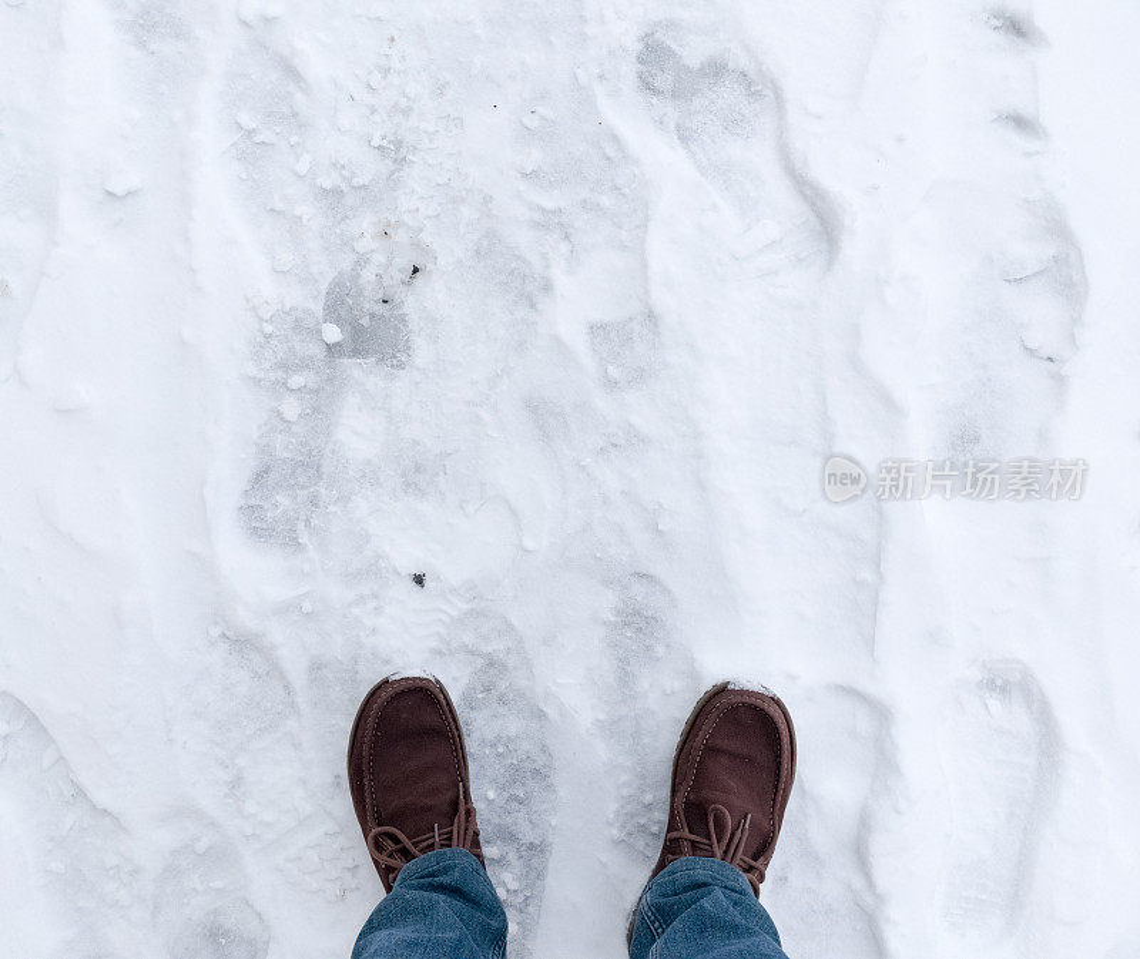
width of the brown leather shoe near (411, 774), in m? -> 0.103 m
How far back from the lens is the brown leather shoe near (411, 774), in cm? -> 97.7 cm
